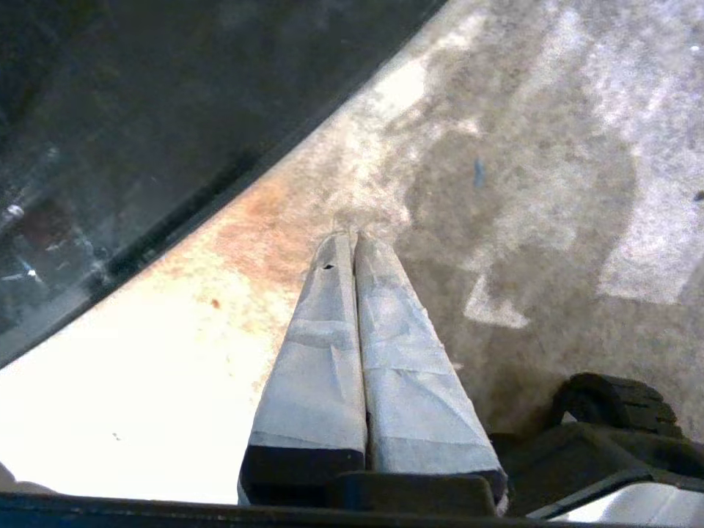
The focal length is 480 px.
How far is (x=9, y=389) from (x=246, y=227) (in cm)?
35.9

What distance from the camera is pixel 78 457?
1.821 feet

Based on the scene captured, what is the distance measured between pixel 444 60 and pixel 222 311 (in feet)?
1.211

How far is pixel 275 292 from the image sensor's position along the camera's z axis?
21.38 inches

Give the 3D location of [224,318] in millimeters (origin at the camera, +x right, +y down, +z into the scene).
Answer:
(-151, 65, 542)

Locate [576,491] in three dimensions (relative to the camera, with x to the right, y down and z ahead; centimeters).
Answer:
(15.8, 16.2, 34.6)

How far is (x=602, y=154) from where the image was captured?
1.795ft

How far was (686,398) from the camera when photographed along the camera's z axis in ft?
1.988

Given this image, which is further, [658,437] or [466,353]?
[466,353]

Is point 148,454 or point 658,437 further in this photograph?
point 148,454

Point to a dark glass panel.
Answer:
[20, 147]

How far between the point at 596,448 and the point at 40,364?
0.585m

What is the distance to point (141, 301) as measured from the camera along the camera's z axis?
0.532m

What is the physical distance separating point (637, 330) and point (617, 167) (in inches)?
7.61

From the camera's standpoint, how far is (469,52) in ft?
1.694

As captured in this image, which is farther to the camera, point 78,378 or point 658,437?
point 78,378

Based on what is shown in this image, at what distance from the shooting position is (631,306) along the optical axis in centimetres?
58.0

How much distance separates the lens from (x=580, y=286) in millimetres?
572
